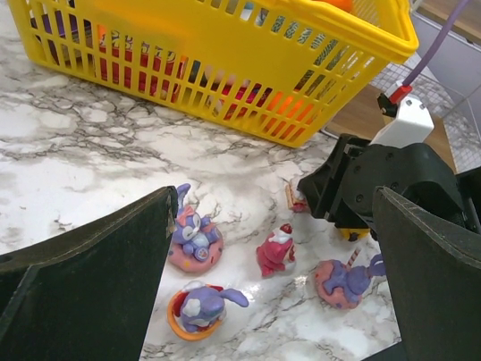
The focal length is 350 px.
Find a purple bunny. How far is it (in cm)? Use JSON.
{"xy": [354, 281], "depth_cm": 39.9}
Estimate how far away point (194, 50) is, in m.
0.398
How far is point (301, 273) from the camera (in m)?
0.428
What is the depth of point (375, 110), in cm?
68.9
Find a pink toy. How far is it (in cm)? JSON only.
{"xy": [274, 254], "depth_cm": 37.9}
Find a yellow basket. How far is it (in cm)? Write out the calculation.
Position in the image: (130, 12)
Edges: (22, 39), (417, 39)
Size in the image = 417 - 22 = 395 px
Actual size ~ 45.0 cm
Distance from the camera = focal length * actual size / size in the image = 350 * 45.0 / 395 = 39.9 cm
